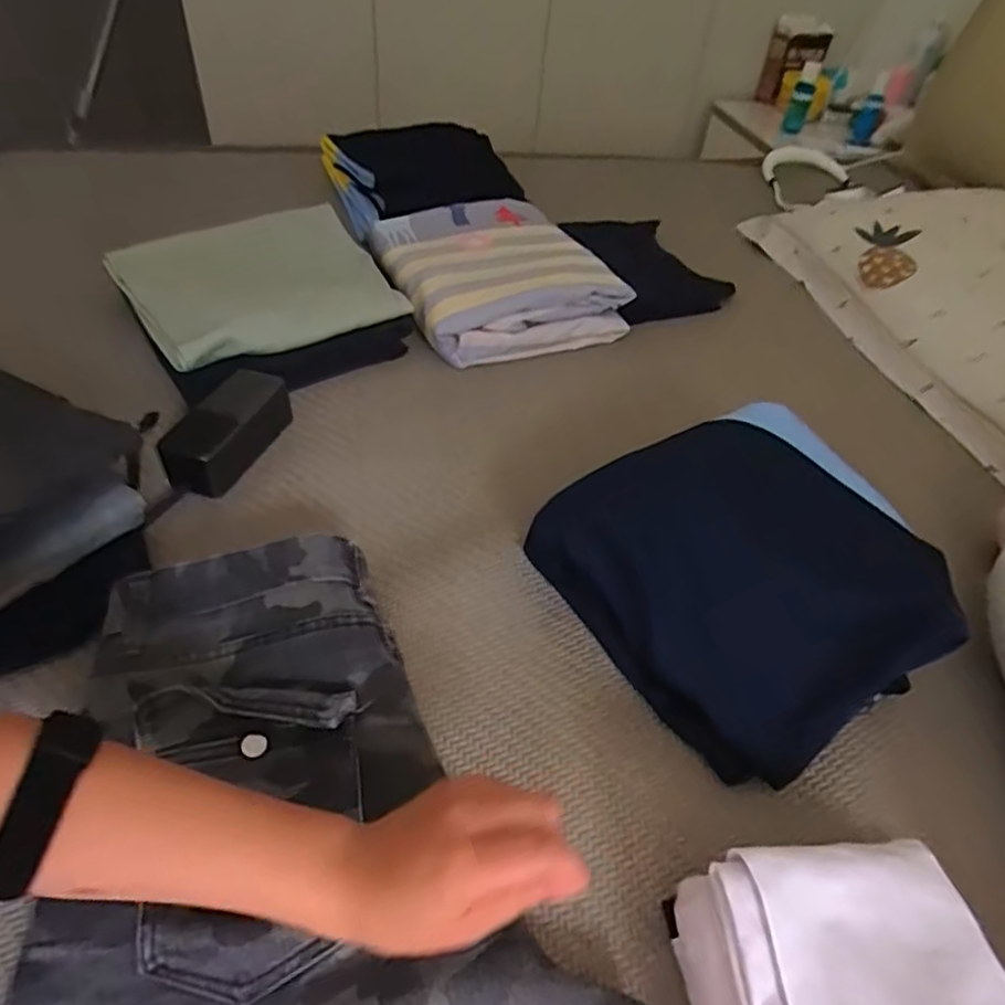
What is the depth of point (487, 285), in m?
0.83
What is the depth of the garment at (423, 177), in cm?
100.2
